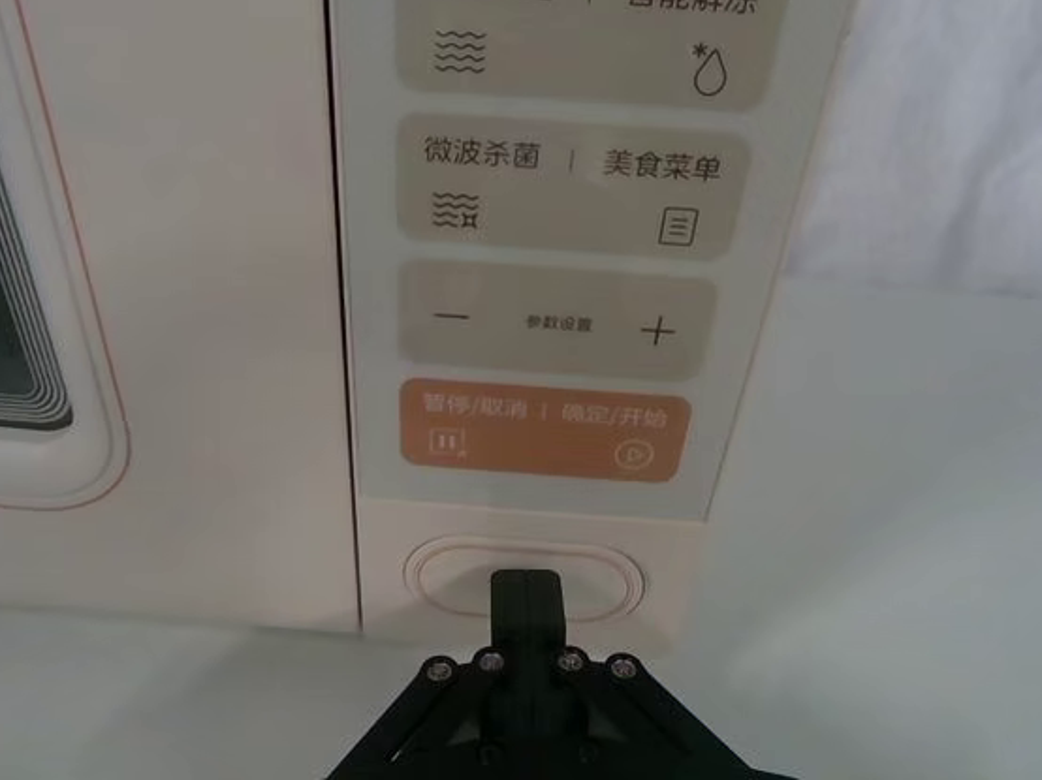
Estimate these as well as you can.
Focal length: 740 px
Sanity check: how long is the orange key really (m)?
0.06 m
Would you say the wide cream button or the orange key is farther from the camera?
the wide cream button
